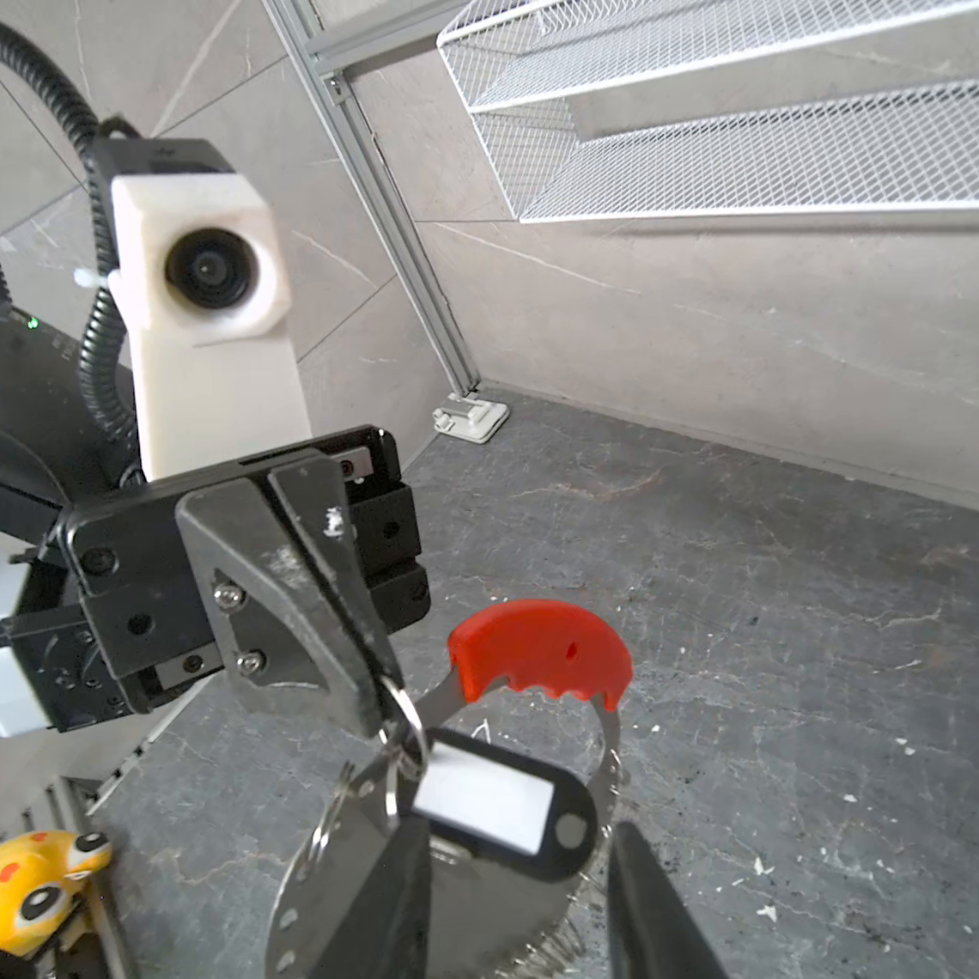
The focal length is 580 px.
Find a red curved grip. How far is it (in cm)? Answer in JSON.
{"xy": [549, 646], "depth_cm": 13.7}
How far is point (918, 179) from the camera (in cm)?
30.1
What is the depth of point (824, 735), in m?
0.42
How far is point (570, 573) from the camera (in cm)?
60.0
